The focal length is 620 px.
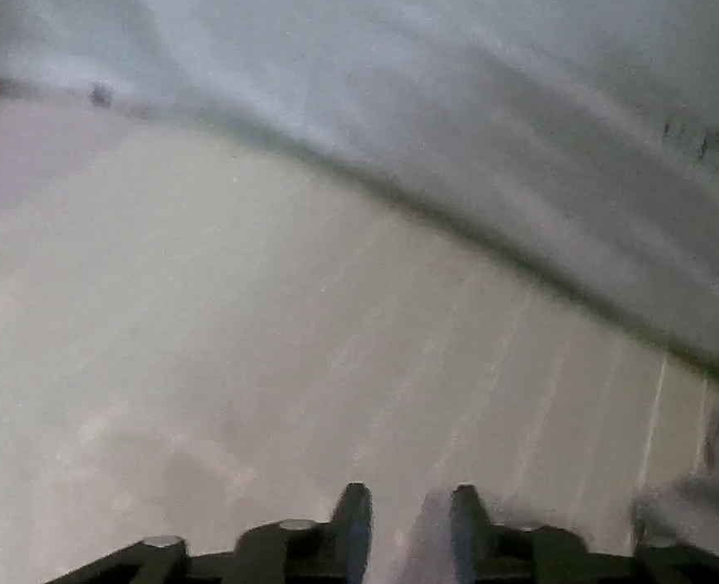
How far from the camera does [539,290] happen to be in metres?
0.442

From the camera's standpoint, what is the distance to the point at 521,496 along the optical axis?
31.2 centimetres

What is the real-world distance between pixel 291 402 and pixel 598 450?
0.183 meters

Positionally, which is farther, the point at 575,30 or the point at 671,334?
the point at 671,334

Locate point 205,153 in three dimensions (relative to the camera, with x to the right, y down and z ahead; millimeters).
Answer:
(-119, -107, 462)

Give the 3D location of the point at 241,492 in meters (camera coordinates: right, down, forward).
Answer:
(-0.057, 0.094, 0.281)

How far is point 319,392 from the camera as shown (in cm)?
33.4

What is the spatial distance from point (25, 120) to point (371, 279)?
1.054 feet

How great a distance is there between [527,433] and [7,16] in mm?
518

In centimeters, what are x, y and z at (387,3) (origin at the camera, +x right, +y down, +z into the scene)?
(1.5, -18.5, 37.0)

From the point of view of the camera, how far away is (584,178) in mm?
381

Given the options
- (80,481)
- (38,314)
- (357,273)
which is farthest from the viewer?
(357,273)

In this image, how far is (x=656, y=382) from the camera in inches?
15.72

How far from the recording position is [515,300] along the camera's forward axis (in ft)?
1.402

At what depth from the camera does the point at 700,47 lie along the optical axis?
0.301m

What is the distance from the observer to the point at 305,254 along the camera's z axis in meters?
0.409

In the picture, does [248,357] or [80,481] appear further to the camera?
[248,357]

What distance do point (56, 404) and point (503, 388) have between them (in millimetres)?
255

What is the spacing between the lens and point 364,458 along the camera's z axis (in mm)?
310

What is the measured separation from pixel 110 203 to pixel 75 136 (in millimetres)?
94

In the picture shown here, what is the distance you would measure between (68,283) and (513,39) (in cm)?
30.4

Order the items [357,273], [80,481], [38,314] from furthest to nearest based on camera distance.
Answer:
[357,273] → [38,314] → [80,481]

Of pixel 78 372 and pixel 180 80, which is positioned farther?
pixel 180 80
